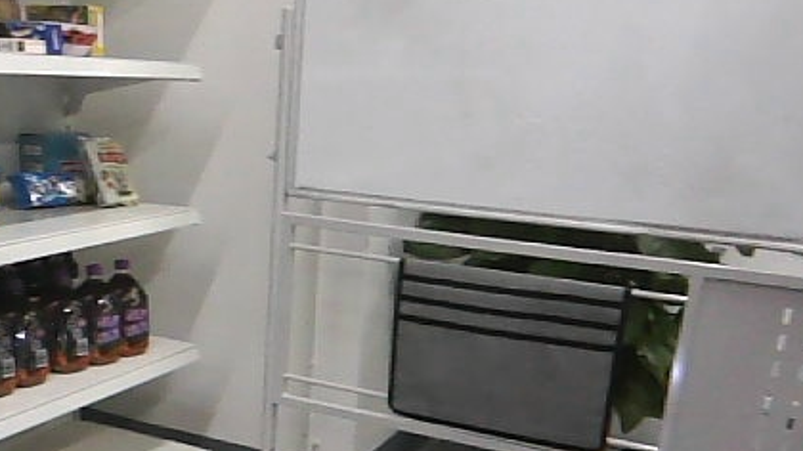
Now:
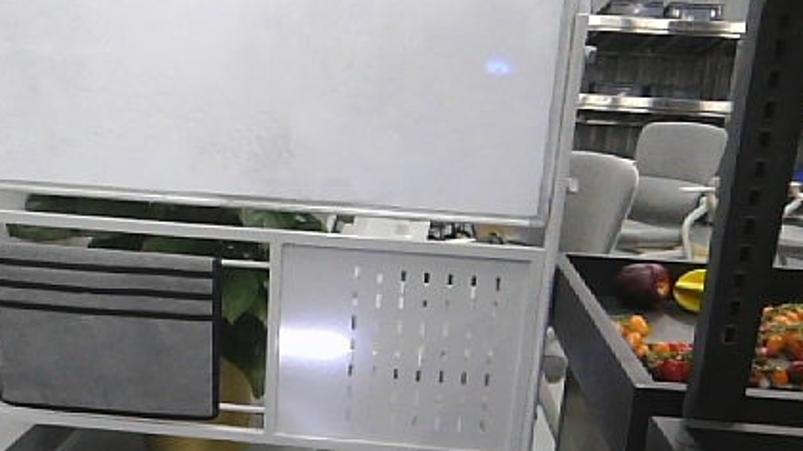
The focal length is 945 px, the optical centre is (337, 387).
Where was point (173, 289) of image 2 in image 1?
[576, 317]
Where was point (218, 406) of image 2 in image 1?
[605, 439]
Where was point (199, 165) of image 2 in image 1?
[623, 192]
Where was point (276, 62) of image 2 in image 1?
[724, 88]
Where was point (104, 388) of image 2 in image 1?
[492, 408]
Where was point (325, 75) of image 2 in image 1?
[780, 102]
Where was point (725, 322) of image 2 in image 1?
out of view
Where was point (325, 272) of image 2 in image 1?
[749, 312]
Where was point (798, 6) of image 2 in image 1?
out of view
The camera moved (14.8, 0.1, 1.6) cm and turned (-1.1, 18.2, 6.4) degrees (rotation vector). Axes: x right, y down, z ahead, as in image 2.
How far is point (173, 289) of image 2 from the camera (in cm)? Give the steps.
In image 1: (576, 317)
Lens distortion: small
With the camera's turn undone = (576, 317) rotated by (1.1, -18.2, -6.4) degrees = (262, 292)
Parallax in x = 262 - 173 = 89 px
Pixels from centre = 262 - 337 = -75 px
Depth = (focal length * move right - pixels from centre * move ahead) / parallax = (945 * 14.8 - (-75) * 1.6) / 89 = (13986 - (-120)) / 89 = 14106 / 89 = 158.5 cm
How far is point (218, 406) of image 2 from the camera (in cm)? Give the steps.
In image 1: (605, 439)
Lens distortion: small
With the camera's turn undone = (605, 439) rotated by (1.1, -18.2, -6.4) degrees = (301, 407)
Parallax in x = 301 - 218 = 83 px
Pixels from centre = 301 - 337 = -36 px
Depth = (focal length * move right - pixels from centre * move ahead) / parallax = (945 * 14.8 - (-36) * 1.6) / 83 = (13986 - (-57.6)) / 83 = 14043.6 / 83 = 169.2 cm
